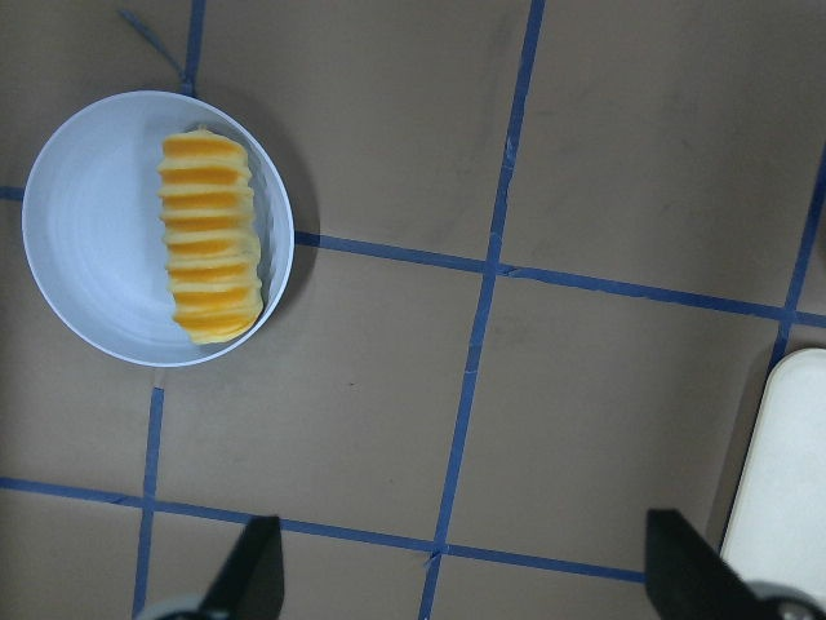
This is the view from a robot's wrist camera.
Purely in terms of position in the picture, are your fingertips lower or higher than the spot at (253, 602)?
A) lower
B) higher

B

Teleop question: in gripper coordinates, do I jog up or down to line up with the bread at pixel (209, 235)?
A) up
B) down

A

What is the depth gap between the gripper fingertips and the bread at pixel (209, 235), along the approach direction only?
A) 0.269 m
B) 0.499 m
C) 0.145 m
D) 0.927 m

A

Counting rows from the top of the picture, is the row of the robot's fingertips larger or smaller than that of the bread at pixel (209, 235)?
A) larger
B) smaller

A

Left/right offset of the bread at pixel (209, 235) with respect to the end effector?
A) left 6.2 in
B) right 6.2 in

A

